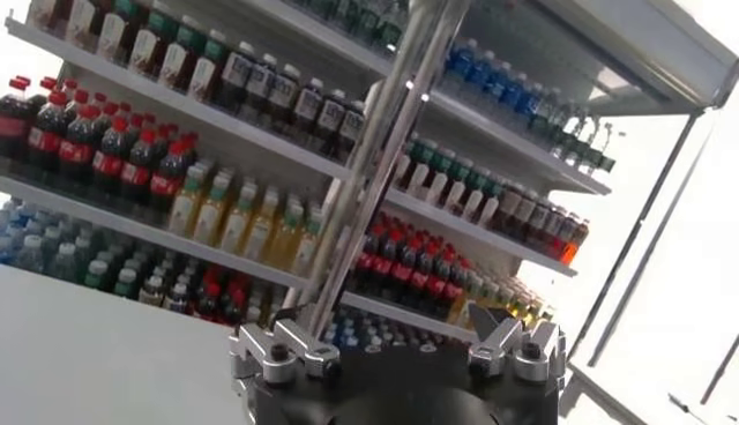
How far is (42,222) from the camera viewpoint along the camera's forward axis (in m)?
1.088

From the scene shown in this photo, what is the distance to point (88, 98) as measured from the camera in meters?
1.126

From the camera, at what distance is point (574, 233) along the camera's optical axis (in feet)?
4.769

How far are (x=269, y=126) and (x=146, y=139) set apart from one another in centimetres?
32.7

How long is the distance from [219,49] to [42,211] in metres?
0.724

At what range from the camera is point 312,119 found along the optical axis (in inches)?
44.58

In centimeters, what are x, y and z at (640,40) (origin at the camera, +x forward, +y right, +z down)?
(118.0, 84.6, -55.5)

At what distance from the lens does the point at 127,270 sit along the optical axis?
1.048 meters

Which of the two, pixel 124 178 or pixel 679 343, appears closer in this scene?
pixel 124 178

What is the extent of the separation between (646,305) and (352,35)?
2534 millimetres

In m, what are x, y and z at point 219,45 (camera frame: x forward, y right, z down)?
(1.030, -0.407, -0.470)

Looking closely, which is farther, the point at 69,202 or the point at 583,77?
the point at 583,77

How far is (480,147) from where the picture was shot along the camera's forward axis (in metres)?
1.604

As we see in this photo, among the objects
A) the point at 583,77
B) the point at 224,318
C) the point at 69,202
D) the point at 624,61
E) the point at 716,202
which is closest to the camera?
the point at 69,202

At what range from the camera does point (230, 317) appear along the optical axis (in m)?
1.121

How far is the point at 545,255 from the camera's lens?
1.447 meters

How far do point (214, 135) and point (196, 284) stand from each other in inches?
20.30

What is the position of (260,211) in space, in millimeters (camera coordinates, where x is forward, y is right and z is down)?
(1119, -321, -20)

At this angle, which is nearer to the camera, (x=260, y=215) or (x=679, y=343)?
(x=260, y=215)

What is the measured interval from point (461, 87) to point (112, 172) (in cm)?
107.0

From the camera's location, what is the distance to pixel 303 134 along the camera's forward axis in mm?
1134

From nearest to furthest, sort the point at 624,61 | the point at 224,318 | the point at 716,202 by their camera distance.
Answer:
the point at 224,318 → the point at 624,61 → the point at 716,202

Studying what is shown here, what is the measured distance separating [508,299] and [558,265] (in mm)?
242
